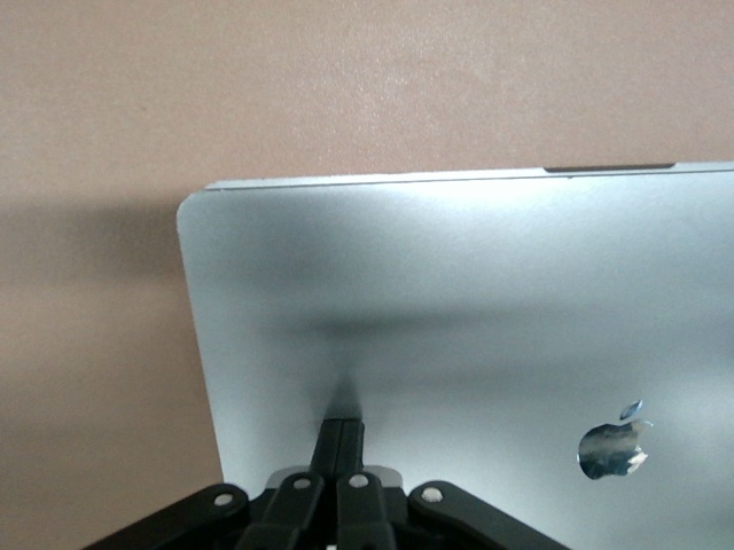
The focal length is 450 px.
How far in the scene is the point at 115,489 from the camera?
17.8 cm

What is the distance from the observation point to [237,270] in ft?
0.511

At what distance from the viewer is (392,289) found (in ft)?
0.541

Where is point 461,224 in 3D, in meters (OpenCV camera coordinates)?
(0.033, -0.020, 0.161)

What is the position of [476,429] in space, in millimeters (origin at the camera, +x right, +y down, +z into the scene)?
(43, 61, 182)

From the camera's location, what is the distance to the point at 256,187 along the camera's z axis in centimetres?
15.1

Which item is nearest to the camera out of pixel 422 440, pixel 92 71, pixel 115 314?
pixel 92 71

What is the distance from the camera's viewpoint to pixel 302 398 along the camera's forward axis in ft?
0.562

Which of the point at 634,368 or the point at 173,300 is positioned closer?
the point at 173,300

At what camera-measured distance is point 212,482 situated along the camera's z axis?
0.182 meters

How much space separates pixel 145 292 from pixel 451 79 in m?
0.132

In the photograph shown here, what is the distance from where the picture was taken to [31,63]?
137 mm

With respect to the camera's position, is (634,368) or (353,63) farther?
(634,368)

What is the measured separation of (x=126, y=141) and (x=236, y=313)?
68 millimetres

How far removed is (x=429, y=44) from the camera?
15.0 centimetres

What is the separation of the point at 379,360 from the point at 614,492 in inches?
4.99

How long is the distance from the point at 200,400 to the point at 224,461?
26 mm

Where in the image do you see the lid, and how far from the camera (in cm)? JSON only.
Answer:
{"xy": [459, 297], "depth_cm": 16.9}
